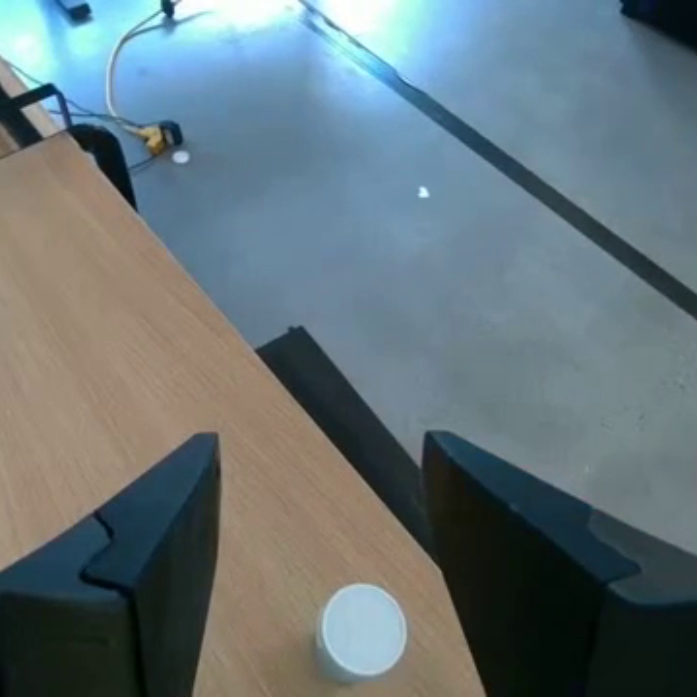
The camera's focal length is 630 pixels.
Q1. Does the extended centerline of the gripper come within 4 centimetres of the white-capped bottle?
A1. no

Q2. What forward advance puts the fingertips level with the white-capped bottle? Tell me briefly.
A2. Approximately 5.2 centimetres.

